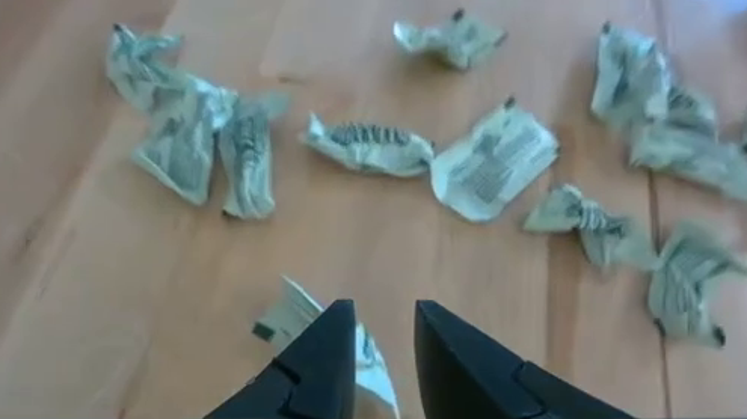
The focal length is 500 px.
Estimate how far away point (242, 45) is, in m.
0.215
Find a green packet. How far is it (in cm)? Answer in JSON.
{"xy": [614, 238], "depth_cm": 18.8}
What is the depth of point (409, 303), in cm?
17.5
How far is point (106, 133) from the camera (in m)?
0.189
